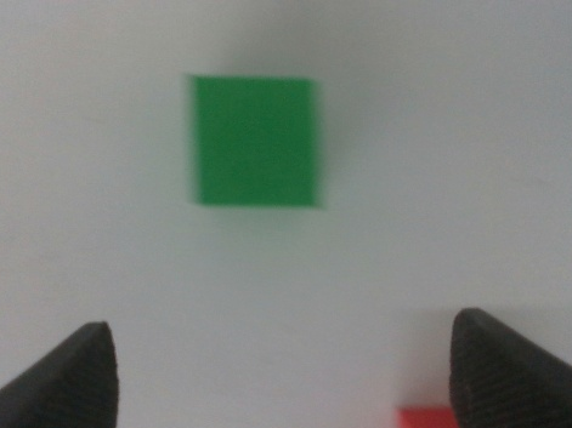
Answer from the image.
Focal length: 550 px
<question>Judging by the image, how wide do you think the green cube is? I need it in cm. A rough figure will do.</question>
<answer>5 cm.</answer>
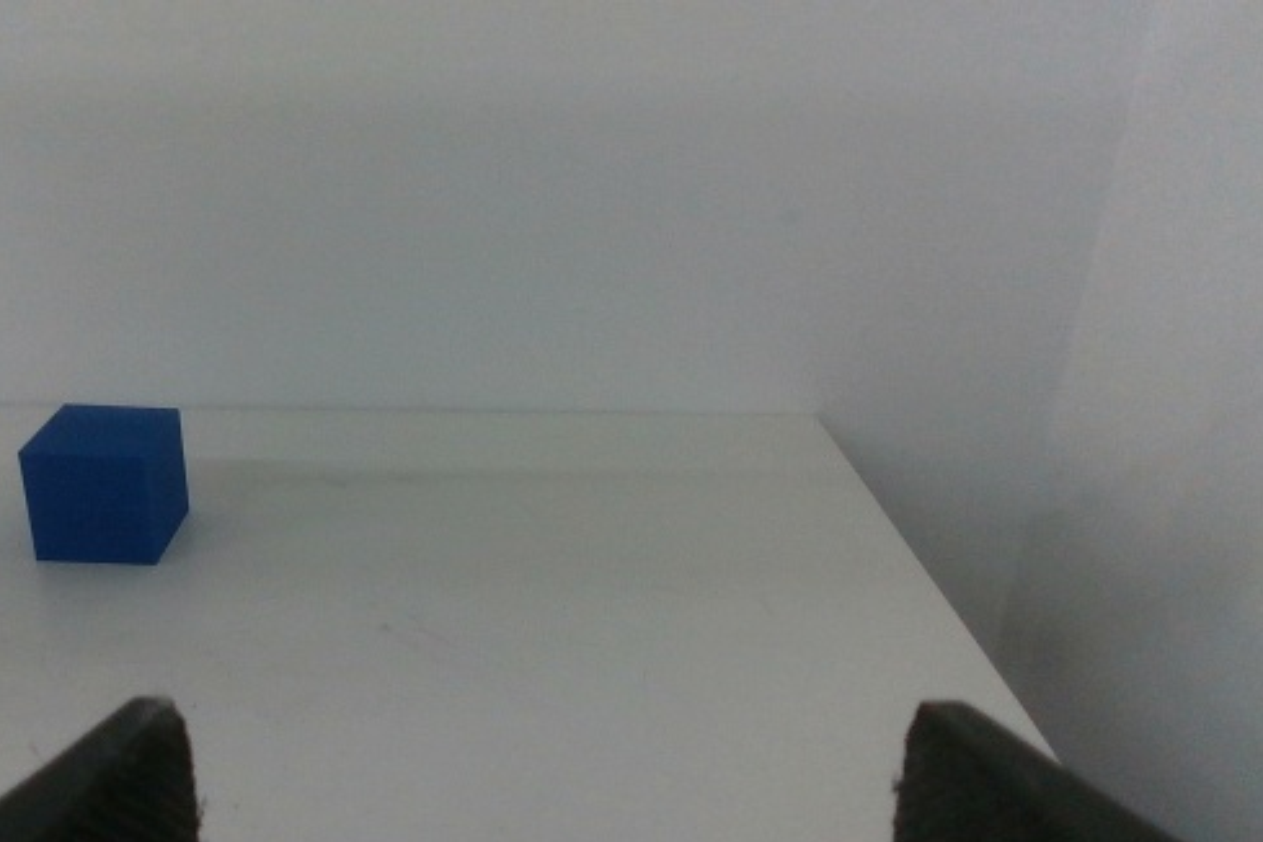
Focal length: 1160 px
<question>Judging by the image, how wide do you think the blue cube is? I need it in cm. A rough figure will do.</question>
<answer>7 cm.</answer>
